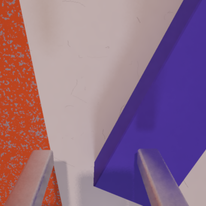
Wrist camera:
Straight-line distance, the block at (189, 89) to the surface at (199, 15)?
39 mm
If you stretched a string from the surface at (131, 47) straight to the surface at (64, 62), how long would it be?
47 mm
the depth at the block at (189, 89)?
122 mm
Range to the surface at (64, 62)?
145 mm
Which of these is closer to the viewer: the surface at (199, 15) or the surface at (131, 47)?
The surface at (199, 15)
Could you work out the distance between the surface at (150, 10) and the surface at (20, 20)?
85 mm
